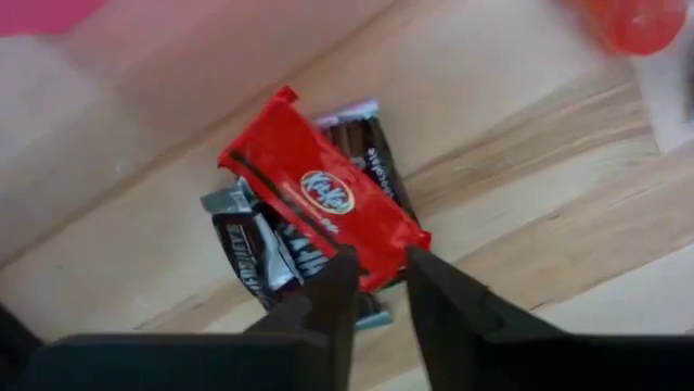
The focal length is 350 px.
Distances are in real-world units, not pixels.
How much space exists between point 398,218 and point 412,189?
0.021 metres

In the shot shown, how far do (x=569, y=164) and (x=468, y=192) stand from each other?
0.130 ft

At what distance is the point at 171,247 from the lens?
6.01 inches

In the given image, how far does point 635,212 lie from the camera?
0.140 metres

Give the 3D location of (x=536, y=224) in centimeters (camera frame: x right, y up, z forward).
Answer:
(7.6, -1.0, 14.4)

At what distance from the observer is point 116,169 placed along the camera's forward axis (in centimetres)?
14.2

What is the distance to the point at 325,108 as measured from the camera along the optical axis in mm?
131

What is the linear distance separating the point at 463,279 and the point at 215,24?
116 mm

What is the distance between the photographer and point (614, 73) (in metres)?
0.123

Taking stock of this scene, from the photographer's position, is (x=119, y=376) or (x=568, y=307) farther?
(x=568, y=307)

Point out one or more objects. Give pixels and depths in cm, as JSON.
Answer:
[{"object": "red KitKat", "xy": [323, 194], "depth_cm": 12.0}]

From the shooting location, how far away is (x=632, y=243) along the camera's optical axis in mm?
145

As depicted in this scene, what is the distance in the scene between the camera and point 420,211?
5.64 inches

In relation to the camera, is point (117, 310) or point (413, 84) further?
point (117, 310)

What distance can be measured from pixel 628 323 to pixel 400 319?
0.103m

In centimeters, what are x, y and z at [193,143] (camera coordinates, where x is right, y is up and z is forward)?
(-6.1, 2.1, 13.7)

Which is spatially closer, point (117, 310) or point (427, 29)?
point (427, 29)

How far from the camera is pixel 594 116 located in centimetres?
12.9
